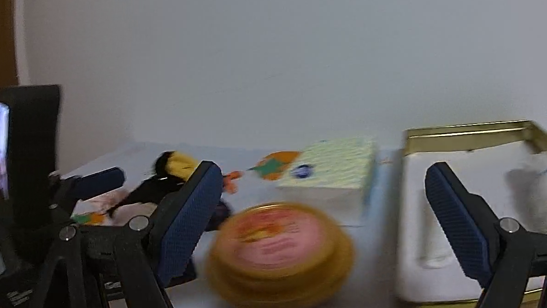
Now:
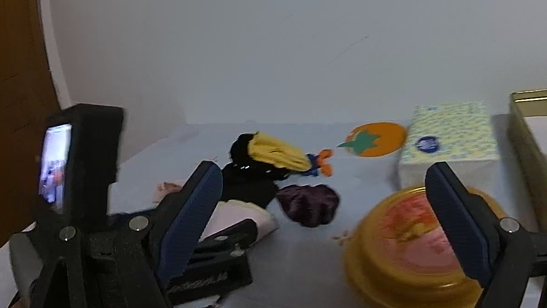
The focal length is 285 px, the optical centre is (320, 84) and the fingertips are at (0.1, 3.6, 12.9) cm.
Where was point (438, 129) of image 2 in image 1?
[318, 159]
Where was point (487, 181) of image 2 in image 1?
[349, 207]
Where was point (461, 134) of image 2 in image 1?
[335, 164]
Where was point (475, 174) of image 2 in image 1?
[338, 199]
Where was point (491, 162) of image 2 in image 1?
[352, 190]
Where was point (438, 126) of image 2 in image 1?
[319, 156]
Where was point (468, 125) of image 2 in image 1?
[346, 157]
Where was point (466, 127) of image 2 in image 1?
[344, 158]
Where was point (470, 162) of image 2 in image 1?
[332, 189]
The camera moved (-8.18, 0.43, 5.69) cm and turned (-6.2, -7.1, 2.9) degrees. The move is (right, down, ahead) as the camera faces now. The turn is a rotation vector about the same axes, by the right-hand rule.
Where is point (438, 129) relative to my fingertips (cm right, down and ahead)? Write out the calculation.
In image 1: (318, 159)
Lens distortion: too large to triangulate
Depth by eye: about 28.0 cm
Right of the camera: about 12.5 cm
Down from the camera: about 4.7 cm
From the fingertips = (right, down, depth) - fingertips = (12.5, 4.7, 28.0) - (0.1, 3.6, 12.9) = (12.4, 1.1, 15.1) cm
If I closed now, would that point be between the fingertips? no
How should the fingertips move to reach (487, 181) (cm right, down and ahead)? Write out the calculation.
In image 1: (349, 207)
Lens distortion: too large to triangulate
Depth by eye: about 22.1 cm
Right of the camera: about 15.6 cm
Down from the camera: about 9.0 cm
From the fingertips = (right, down, depth) - fingertips = (15.6, 9.0, 22.1) - (0.1, 3.6, 12.9) = (15.5, 5.4, 9.2) cm
If I closed now, would that point be between the fingertips? no
